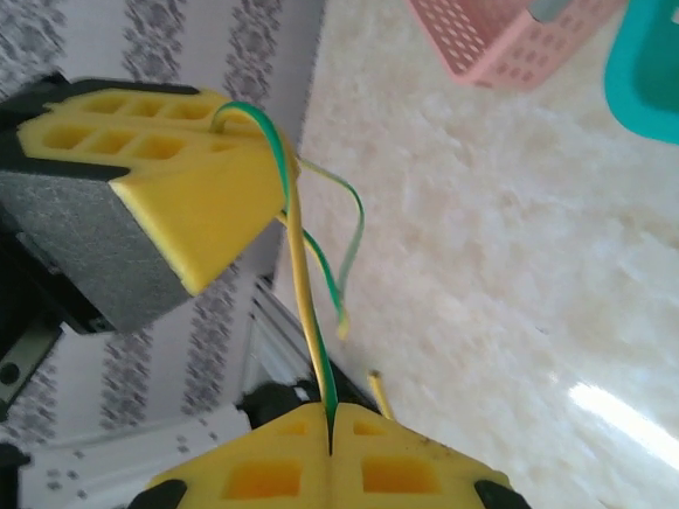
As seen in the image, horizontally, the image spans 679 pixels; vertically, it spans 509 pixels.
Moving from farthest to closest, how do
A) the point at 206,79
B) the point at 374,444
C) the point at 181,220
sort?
the point at 206,79 → the point at 181,220 → the point at 374,444

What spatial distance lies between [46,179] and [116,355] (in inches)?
27.54

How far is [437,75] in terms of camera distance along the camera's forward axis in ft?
1.48

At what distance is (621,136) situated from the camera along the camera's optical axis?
314 millimetres

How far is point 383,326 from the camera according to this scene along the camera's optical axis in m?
0.52

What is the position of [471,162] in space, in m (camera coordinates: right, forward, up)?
(0.119, 0.418, 0.083)

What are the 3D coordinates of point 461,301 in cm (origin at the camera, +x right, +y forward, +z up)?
(11.2, 42.8, -4.4)

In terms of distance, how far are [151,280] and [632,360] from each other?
1.046 feet

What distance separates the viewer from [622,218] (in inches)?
12.37

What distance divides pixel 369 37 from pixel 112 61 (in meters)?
0.32

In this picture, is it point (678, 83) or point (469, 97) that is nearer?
point (678, 83)

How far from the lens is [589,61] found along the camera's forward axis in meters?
0.33

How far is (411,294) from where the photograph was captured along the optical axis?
1.582 ft

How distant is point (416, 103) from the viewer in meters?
0.48

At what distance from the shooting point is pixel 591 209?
1.085ft

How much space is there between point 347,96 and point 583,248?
0.35 metres

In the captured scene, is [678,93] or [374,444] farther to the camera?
[678,93]

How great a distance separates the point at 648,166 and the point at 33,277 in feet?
1.12

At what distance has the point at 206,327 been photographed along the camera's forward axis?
778 mm

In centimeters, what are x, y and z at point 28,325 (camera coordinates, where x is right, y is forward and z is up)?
(-9.1, 13.1, -2.1)

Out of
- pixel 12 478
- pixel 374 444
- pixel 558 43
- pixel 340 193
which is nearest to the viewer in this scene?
pixel 374 444

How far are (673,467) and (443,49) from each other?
318 mm

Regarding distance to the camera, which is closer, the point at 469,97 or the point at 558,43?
the point at 558,43
